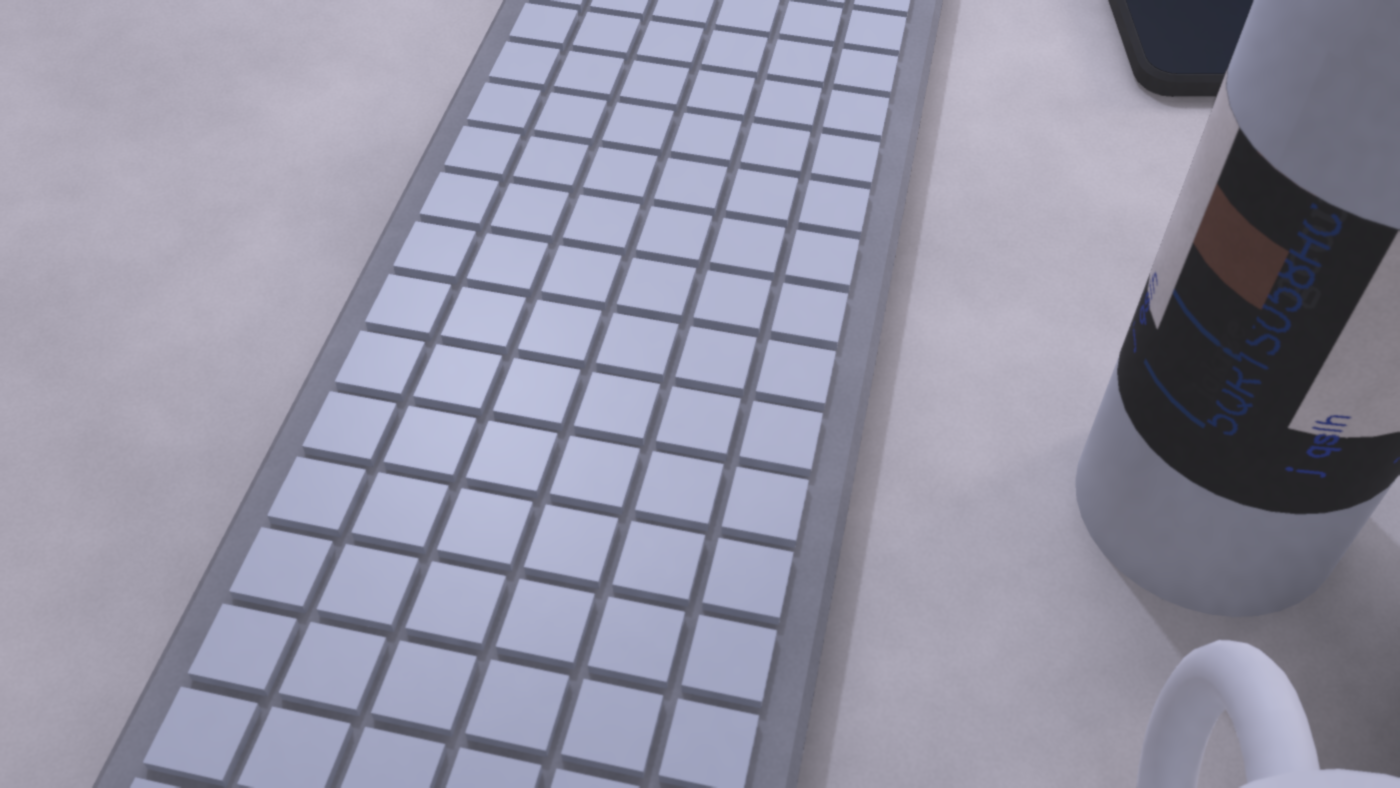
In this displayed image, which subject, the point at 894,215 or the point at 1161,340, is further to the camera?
the point at 894,215

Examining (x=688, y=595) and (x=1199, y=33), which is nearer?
(x=688, y=595)

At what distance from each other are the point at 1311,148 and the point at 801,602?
0.131 metres

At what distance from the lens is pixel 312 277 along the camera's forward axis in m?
0.361

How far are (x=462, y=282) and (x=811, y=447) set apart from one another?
0.099 meters

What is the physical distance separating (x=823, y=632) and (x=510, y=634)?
6.4 centimetres

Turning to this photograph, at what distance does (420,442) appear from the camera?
30.6 cm

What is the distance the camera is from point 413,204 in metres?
0.358

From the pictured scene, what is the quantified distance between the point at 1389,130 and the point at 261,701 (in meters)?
0.222

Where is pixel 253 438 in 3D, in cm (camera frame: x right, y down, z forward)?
(-10.6, 1.1, 32.8)

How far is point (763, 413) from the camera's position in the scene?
31.2cm

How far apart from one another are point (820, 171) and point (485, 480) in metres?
0.127

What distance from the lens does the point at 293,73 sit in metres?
0.414

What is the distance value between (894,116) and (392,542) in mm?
185

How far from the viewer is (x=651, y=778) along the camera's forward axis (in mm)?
261

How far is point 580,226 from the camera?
0.350 metres

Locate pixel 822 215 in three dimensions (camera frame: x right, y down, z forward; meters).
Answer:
(0.031, -0.046, 0.353)

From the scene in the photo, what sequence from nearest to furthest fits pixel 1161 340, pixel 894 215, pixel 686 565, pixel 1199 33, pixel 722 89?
pixel 1161 340
pixel 686 565
pixel 894 215
pixel 722 89
pixel 1199 33

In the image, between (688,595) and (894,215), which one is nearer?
(688,595)

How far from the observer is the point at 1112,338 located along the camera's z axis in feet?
1.150

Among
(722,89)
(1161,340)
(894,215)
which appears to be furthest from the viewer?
(722,89)

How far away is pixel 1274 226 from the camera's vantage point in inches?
8.88

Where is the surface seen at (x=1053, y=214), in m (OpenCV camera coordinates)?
(0.097, -0.049, 0.379)
